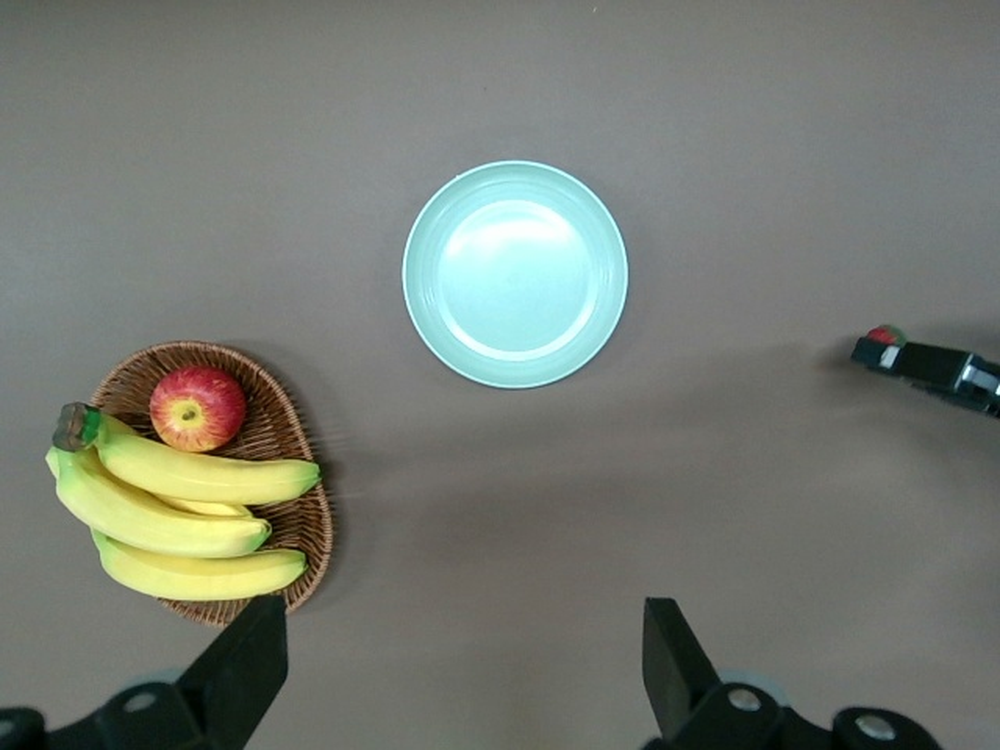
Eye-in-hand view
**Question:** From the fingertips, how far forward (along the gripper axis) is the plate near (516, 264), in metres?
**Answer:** Estimated 0.397 m.

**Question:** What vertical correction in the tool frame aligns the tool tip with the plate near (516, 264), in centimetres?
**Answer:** The gripper's vertical error to the plate near (516, 264), expressed in its own frame, is 13.4 cm up.

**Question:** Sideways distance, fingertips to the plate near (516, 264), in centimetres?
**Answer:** For the plate near (516, 264): 2.0 cm to the right.

